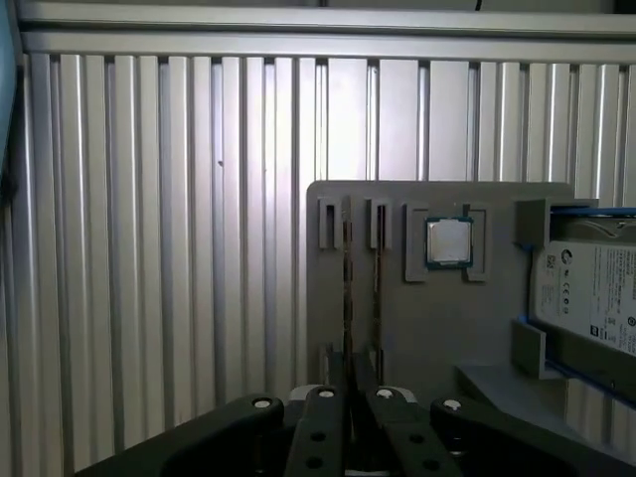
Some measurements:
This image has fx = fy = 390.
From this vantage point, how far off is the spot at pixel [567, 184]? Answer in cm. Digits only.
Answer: 30.1
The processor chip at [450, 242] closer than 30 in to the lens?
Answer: Yes
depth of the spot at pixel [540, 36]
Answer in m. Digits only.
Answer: 0.298
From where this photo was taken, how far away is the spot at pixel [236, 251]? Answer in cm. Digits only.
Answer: 29.9
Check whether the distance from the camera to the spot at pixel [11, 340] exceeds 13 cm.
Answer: Yes
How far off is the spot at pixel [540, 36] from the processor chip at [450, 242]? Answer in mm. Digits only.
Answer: 176
